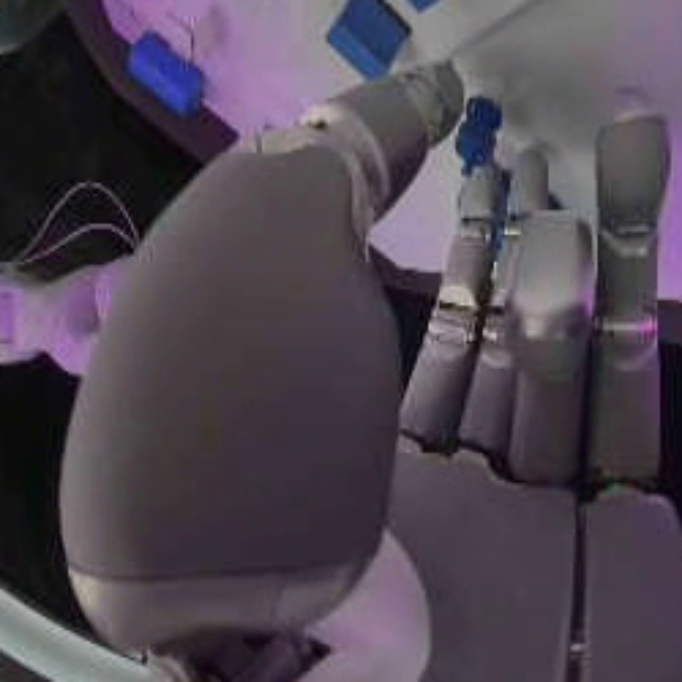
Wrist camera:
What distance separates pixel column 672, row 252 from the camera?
About 12.3cm.
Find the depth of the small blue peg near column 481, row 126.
Estimated at 10.4cm.
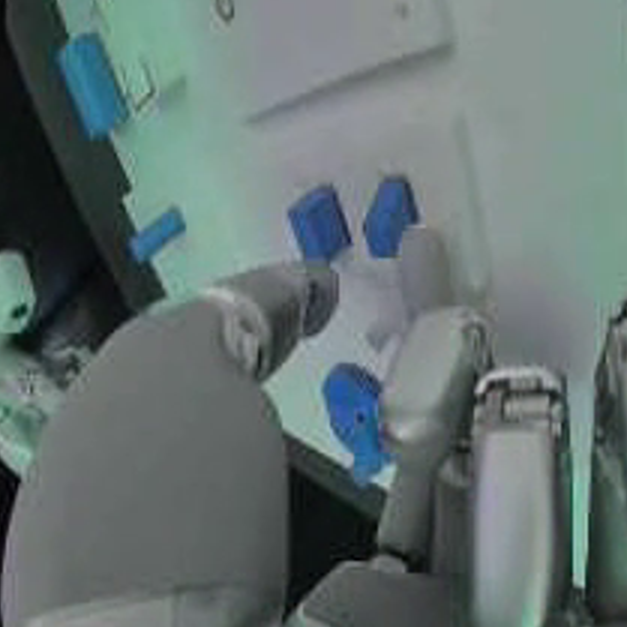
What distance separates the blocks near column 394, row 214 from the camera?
About 12.5cm.
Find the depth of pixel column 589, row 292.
Estimated at 10.6cm.
